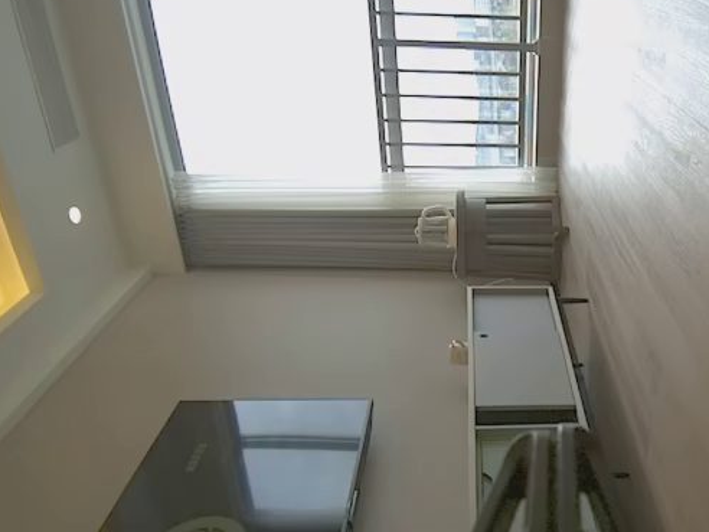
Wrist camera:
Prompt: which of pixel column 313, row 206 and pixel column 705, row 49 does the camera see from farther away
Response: Pixel column 313, row 206

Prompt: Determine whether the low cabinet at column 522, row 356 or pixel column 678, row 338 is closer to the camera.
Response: Pixel column 678, row 338

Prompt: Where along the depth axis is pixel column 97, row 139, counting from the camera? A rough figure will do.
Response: 4.0 metres

